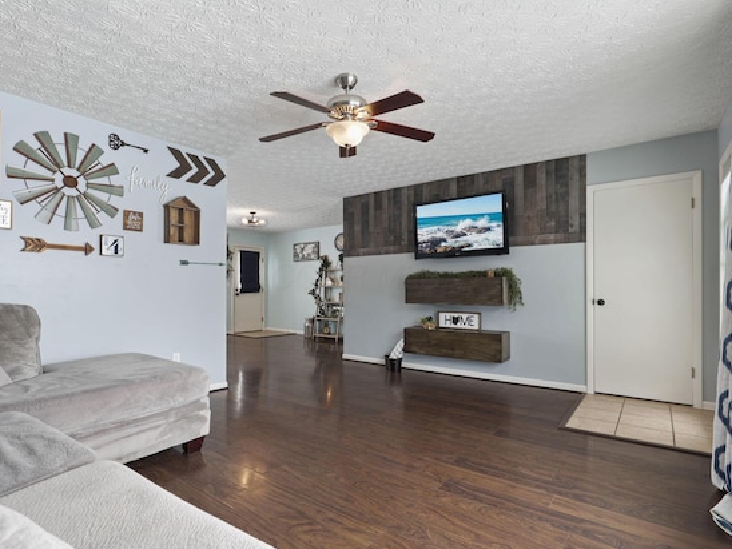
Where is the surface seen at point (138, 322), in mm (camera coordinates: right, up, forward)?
(-1929, -407, 3531)

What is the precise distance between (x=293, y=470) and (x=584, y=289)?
10.8 ft

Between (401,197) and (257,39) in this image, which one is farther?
(401,197)

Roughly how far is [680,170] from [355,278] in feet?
12.4

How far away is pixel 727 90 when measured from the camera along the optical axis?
2872 mm

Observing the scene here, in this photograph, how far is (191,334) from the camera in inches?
155

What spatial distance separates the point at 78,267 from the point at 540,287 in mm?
4255

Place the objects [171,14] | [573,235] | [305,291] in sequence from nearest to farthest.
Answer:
[171,14] → [573,235] → [305,291]

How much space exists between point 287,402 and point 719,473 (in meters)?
2.97

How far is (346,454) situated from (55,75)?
2.97 meters

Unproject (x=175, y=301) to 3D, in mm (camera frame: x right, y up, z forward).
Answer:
(-1739, -244, 3818)

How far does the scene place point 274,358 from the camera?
6092mm

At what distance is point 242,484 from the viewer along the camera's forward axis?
7.41 feet

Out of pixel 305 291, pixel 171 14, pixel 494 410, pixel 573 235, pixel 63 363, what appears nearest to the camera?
pixel 171 14

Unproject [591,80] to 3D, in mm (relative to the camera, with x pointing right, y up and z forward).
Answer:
(1416, 1221, 2703)

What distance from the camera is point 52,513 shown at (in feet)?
3.33

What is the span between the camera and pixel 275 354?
6439 millimetres

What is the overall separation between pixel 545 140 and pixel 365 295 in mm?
3023

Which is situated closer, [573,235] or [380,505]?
[380,505]

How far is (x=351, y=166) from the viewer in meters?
4.57

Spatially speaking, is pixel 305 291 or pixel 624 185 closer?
pixel 624 185

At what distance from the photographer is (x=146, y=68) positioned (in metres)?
2.49

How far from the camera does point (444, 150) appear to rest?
4.03 metres
